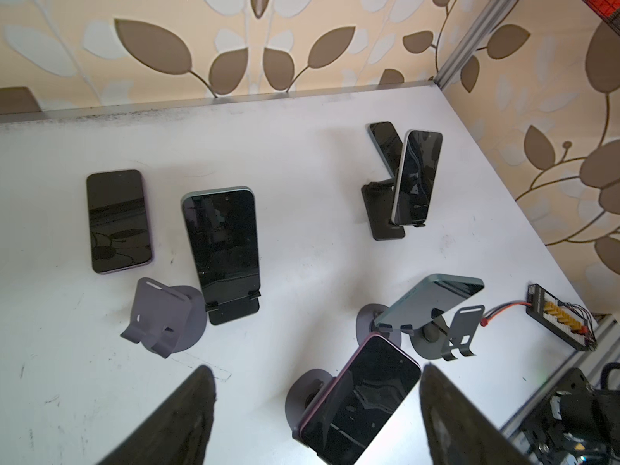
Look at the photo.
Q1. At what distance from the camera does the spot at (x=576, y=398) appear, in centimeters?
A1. 42.0

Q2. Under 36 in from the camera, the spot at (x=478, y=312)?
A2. yes

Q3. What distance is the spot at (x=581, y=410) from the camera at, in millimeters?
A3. 403

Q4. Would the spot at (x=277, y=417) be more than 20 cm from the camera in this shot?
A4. yes

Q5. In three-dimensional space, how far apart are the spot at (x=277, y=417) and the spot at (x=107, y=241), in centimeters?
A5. 32.4

